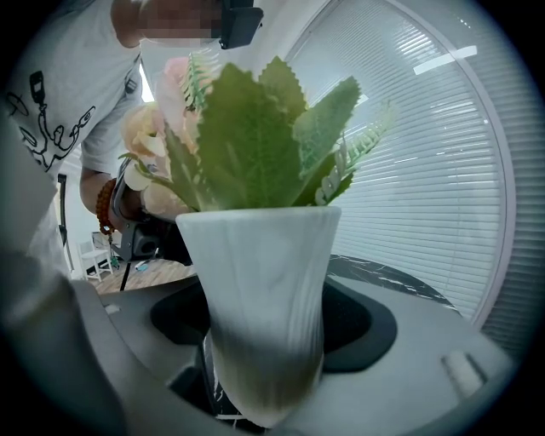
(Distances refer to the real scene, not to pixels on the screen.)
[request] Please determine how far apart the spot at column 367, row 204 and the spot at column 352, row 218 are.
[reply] roughly 9.5 centimeters
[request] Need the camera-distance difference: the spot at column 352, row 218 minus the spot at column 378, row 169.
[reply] It's 13.4 centimeters farther away.
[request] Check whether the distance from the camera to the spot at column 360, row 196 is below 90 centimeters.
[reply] Yes.
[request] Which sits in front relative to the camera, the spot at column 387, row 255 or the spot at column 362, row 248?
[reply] The spot at column 387, row 255, it seems.
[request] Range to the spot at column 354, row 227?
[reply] Its depth is about 53.1 centimeters.
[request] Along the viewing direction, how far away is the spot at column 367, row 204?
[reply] It's 46.6 centimeters away.
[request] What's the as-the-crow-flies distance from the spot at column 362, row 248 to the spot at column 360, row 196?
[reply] Approximately 23.2 centimeters.
